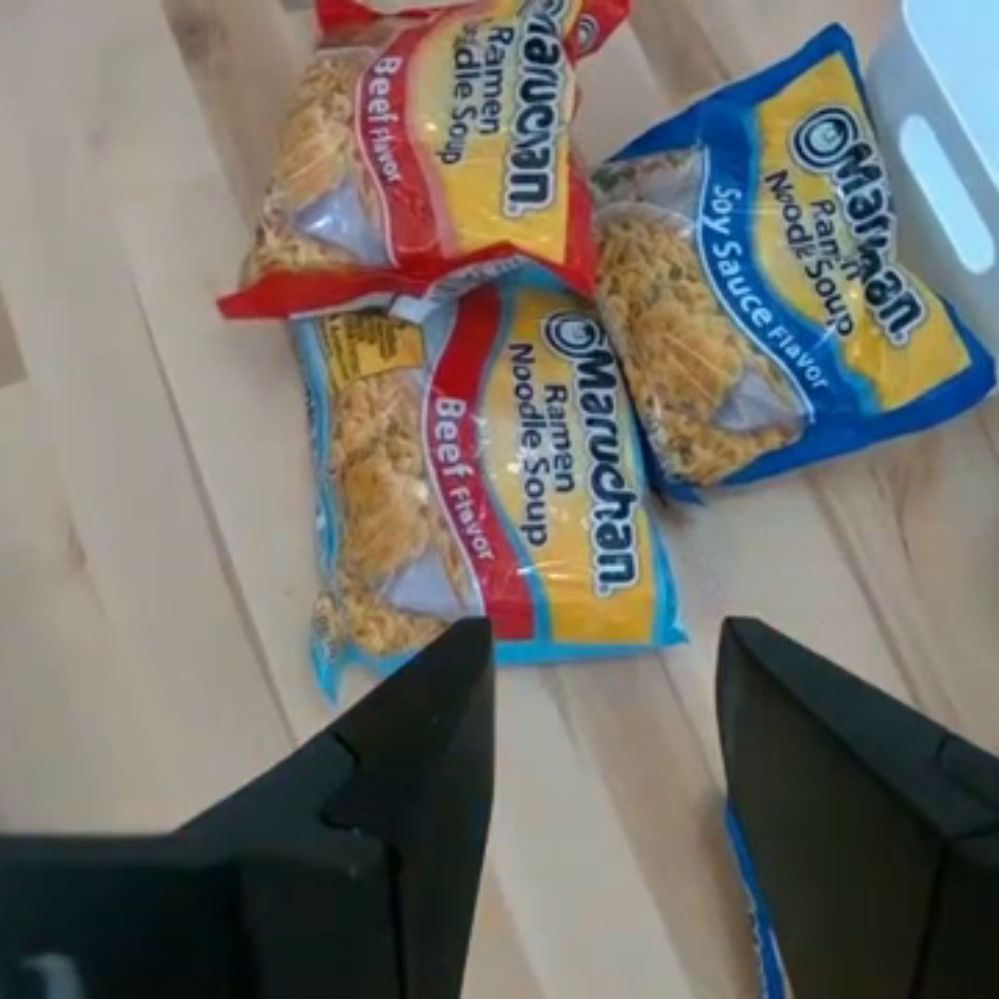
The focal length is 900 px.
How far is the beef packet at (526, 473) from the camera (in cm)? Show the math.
True span ≈ 10.4 cm
Edge pixels: (320, 502), (638, 458)
Apparent span = √((638 − 320)² + (502 − 458)²) = 321 px
Depth = focal length × true span / apparent span = 900 × 10.4 / 321 = 29.2 cm
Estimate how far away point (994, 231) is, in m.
0.280
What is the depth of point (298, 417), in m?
0.314
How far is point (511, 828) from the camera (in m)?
0.289
